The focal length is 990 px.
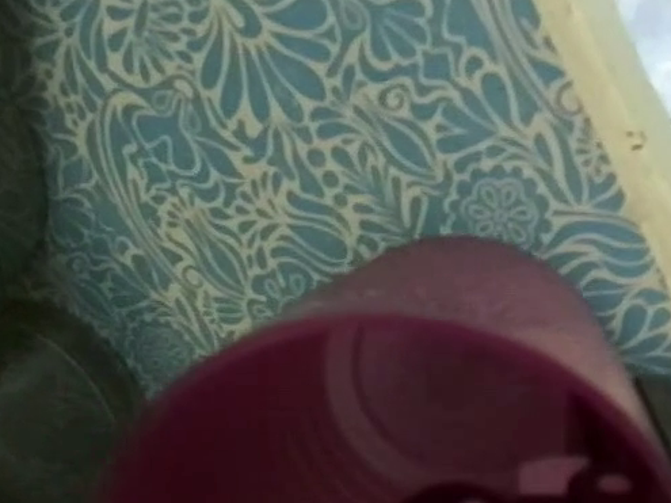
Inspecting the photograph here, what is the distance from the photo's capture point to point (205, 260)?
0.856 ft

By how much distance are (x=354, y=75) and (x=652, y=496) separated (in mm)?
123

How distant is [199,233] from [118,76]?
42 mm

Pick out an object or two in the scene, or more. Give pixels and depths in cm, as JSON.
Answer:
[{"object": "bottom shelf", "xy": [647, 148], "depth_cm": 19.5}, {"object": "blue patterned liner", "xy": [270, 46], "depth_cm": 22.4}]

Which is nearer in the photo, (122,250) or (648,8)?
(122,250)

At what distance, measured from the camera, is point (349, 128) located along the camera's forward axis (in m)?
0.223

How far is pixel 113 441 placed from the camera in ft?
0.955

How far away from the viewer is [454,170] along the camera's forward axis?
215 mm

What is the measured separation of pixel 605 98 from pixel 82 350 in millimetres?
167

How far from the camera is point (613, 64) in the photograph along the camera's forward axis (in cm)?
19.3

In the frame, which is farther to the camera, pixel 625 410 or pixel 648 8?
pixel 648 8

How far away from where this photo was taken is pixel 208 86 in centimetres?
23.6

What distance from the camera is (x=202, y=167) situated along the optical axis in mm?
247

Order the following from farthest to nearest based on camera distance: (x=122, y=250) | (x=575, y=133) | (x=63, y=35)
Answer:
1. (x=122, y=250)
2. (x=63, y=35)
3. (x=575, y=133)

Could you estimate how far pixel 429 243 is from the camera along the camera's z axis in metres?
0.212

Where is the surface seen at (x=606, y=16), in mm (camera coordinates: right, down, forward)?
(54, -47, 199)

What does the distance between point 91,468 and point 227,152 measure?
0.105m

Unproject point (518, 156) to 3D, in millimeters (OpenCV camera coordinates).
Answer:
(38, -20, 207)
